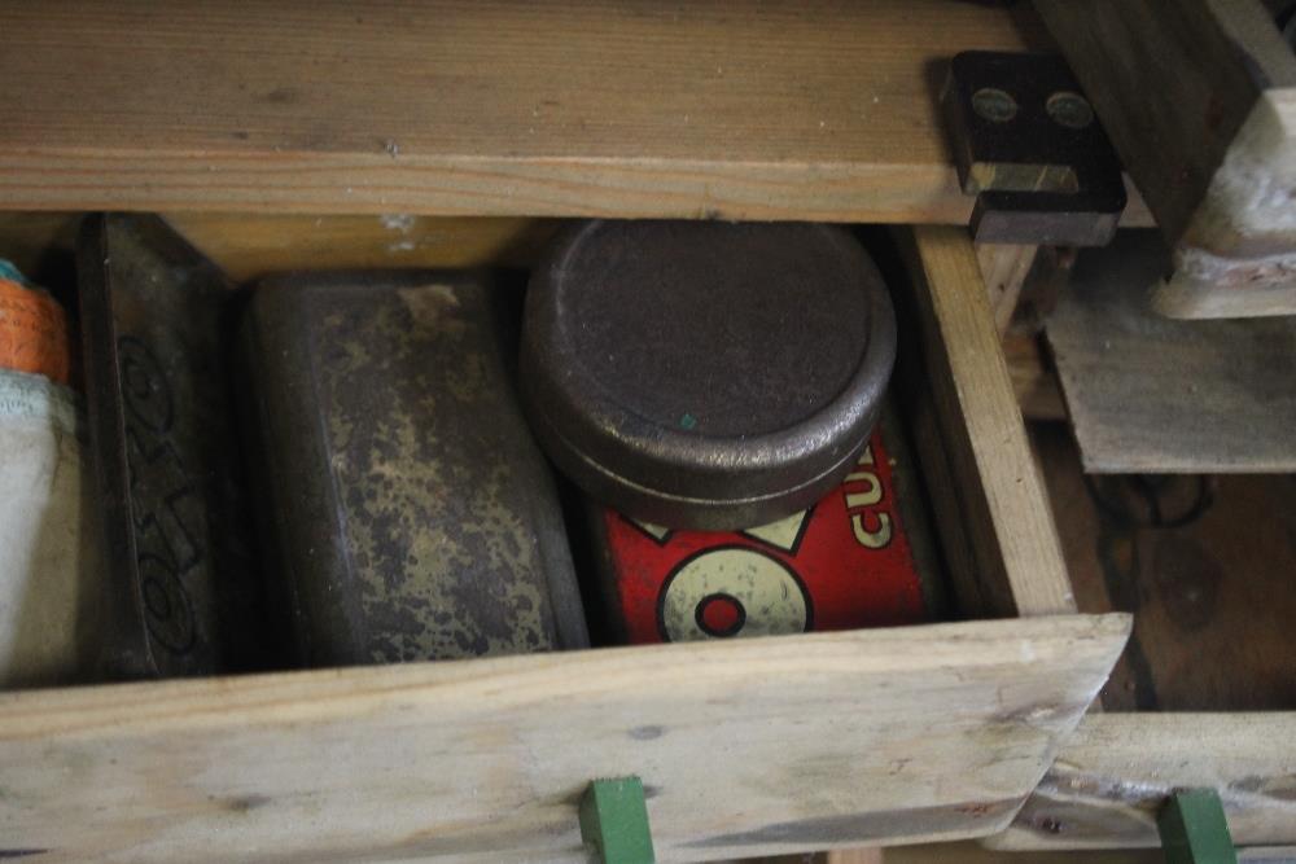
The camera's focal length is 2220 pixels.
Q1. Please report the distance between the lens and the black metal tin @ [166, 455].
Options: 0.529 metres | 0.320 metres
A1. 0.529 metres

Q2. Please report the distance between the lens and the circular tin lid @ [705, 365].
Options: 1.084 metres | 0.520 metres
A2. 0.520 metres

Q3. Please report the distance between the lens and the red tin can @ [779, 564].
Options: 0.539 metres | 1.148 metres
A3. 0.539 metres

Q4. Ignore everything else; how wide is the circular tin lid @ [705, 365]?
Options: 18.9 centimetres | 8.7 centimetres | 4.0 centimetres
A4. 8.7 centimetres

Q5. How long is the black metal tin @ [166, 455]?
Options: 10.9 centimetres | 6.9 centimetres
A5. 10.9 centimetres

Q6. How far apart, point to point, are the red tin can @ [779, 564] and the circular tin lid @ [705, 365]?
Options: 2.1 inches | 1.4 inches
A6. 2.1 inches

